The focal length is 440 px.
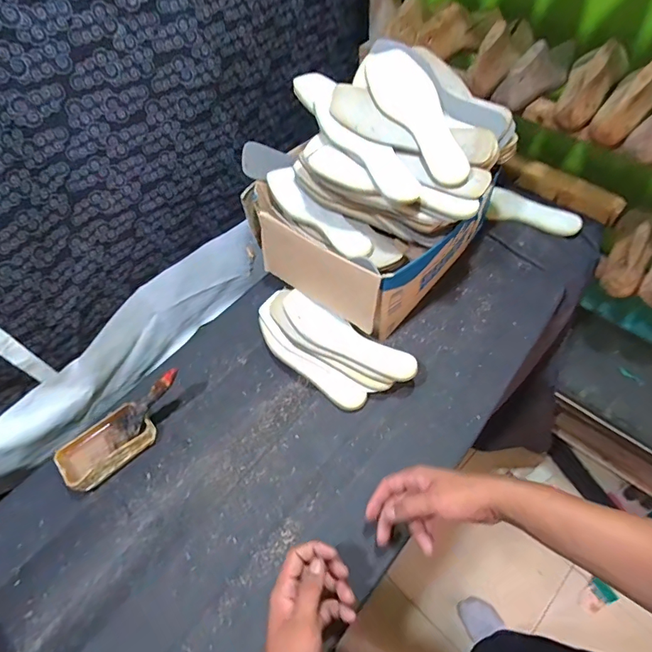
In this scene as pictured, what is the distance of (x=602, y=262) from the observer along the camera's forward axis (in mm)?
838

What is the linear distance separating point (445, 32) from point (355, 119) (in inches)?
11.95

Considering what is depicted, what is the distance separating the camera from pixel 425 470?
51.7cm

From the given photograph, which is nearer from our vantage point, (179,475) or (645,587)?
(645,587)

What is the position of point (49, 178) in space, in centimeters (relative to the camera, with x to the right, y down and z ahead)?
(-40.7, -21.8, 64.2)

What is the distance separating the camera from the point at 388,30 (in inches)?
30.13

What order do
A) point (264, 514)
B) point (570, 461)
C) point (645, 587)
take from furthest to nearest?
point (570, 461)
point (264, 514)
point (645, 587)

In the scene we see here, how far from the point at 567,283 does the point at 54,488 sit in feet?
2.984

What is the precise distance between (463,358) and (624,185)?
0.710m

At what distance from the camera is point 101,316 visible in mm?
827

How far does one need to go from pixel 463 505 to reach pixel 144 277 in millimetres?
723

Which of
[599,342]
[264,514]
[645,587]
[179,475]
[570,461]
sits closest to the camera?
[645,587]

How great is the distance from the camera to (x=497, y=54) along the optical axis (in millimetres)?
727

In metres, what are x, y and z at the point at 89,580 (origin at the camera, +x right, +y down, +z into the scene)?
(-0.325, 0.350, 0.598)

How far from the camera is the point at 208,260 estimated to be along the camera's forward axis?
0.999 meters

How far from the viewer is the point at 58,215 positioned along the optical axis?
0.674m

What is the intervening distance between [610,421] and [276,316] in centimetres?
75.0

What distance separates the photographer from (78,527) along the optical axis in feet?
2.000

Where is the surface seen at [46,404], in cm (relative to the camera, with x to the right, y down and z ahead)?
(-50.4, 14.2, 78.4)

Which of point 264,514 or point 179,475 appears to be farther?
point 179,475

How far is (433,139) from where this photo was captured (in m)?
0.621

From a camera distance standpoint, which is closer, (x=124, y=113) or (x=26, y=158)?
(x=26, y=158)

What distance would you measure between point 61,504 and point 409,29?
944 millimetres
